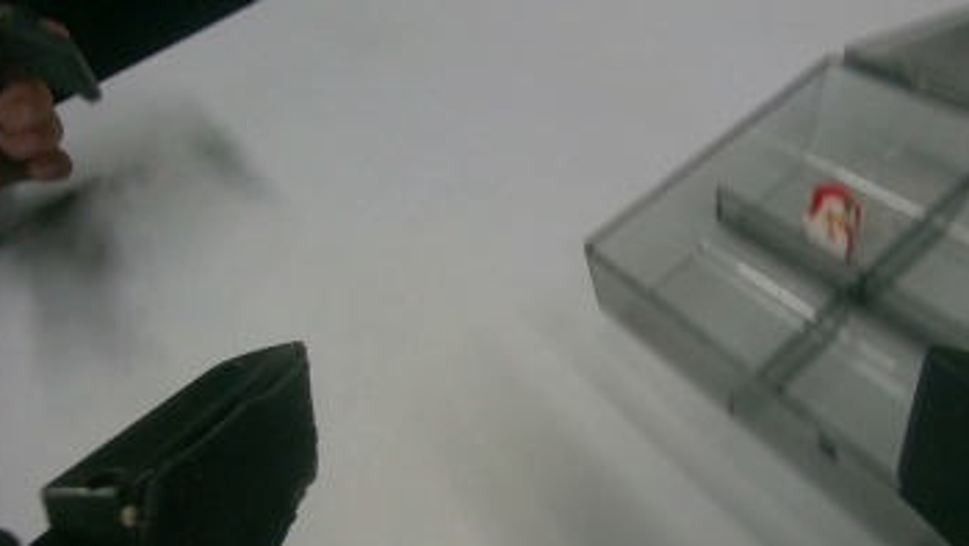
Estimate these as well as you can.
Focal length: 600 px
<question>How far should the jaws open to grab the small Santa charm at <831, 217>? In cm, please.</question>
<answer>1.7</answer>
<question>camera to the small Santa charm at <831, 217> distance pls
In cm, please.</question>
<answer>21.2</answer>
